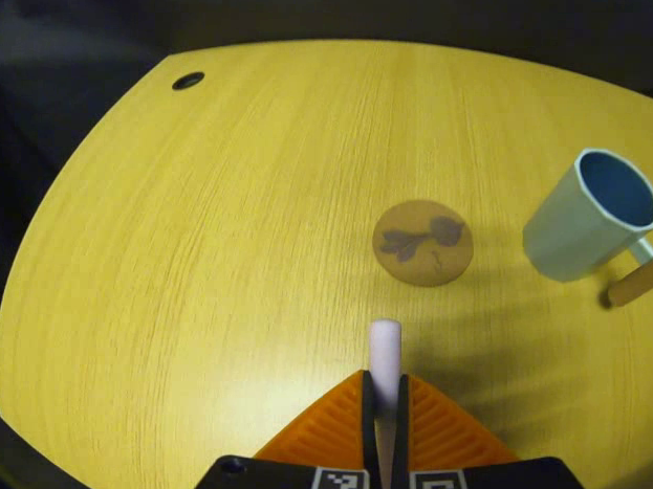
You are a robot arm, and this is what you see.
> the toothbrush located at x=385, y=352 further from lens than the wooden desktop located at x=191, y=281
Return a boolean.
false
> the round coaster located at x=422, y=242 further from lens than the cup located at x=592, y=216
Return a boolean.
true
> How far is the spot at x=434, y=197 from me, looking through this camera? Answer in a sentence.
The spot at x=434, y=197 sits 29.2 cm from the camera.
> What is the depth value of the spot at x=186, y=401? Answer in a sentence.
The spot at x=186, y=401 is at a depth of 22.4 cm.
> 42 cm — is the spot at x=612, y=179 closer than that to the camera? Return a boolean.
true
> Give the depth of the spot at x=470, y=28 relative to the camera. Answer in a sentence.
Measured from the camera, the spot at x=470, y=28 is 38.9 cm away.
